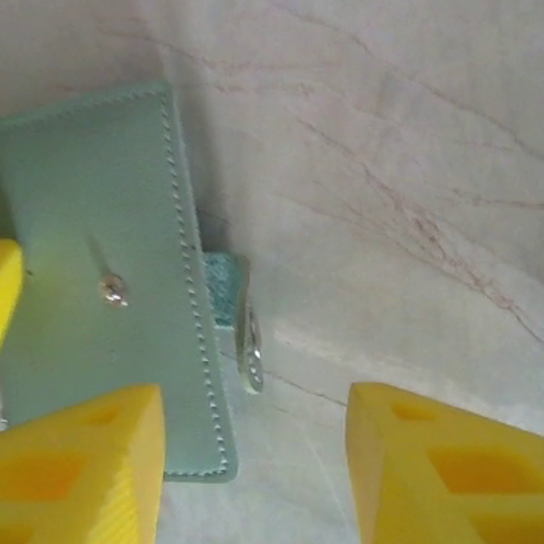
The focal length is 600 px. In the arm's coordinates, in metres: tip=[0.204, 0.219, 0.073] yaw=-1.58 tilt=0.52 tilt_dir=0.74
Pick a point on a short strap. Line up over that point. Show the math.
Short strap: pixel (224, 287)
Spot straight below the gripper: (344, 306)
Offset right in the image ≈ -0.031 m
Offset up in the image ≈ 0.004 m
Image right, in the arm's axes = (cos(yaw), sin(yaw)) = (cos(-1.58), sin(-1.58)) = (-0.009, -1.000)
Image up, in the arm's axes = (-sin(yaw), cos(yaw)) = (1.000, -0.009)
Move = offset right · image right + offset up · image up = -0.031 · (-0.009, -1.000) + 0.004 · (1.000, -0.009) = (0.004, 0.031) m
Target = tip + move = (0.204, 0.219) + (0.004, 0.031) = (0.208, 0.250) m
Length of the move = √(0.004² + 0.031²) = 0.031 m
Lined up to begin with (within 0.02 m)? 0.031 ≥ 0.02, so no
